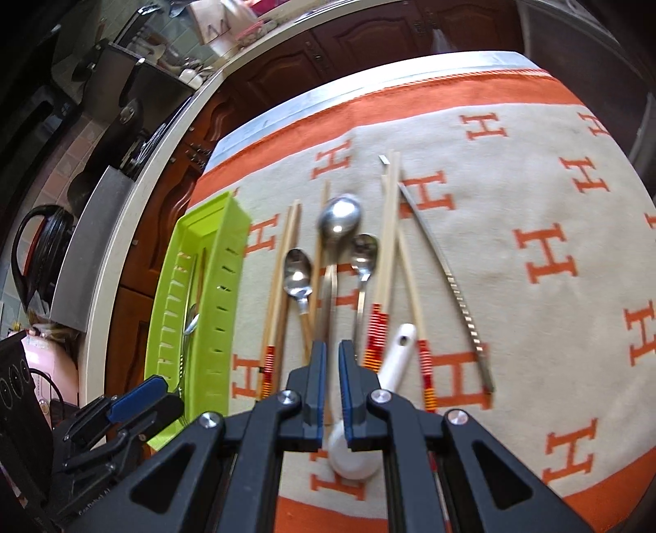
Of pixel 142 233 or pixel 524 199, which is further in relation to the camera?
pixel 142 233

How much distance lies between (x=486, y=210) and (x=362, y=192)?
113 millimetres

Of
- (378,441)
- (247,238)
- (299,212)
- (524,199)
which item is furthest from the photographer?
(247,238)

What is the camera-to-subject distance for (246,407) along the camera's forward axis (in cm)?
20.0

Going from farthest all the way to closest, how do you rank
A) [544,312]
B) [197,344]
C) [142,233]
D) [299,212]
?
1. [142,233]
2. [299,212]
3. [197,344]
4. [544,312]

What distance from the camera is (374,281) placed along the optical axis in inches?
7.36

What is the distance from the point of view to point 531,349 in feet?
0.389

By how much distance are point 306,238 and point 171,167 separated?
1.622ft

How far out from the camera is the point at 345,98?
30.5 centimetres

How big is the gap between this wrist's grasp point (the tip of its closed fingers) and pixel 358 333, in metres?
0.052

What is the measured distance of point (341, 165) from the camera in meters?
0.246

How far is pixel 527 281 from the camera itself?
13.3cm

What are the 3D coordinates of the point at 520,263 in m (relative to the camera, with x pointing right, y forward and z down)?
(0.135, 0.139, -0.014)

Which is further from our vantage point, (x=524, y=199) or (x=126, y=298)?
(x=126, y=298)

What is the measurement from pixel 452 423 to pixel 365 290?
0.131 metres

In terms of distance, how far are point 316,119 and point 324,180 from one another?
0.456ft

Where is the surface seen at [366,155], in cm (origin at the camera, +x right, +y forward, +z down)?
(3.8, 23.5, -13.2)

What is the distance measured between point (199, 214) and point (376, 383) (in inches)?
11.72

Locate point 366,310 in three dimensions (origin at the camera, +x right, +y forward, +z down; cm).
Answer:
(2.7, 18.2, 2.0)

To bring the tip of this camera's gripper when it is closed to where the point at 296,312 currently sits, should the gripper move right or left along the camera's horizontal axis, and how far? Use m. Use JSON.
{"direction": "left", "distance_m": 0.029}

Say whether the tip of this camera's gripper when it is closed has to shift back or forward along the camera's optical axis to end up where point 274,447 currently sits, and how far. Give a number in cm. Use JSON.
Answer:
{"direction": "back", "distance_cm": 7.1}

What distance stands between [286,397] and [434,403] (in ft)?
0.347

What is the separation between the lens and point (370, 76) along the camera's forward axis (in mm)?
307

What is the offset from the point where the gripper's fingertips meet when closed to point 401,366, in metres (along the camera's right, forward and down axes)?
(0.046, 0.023, 0.018)

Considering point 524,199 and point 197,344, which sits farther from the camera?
point 197,344

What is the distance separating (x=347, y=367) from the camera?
9.7 cm

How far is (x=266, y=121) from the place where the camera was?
1.285ft
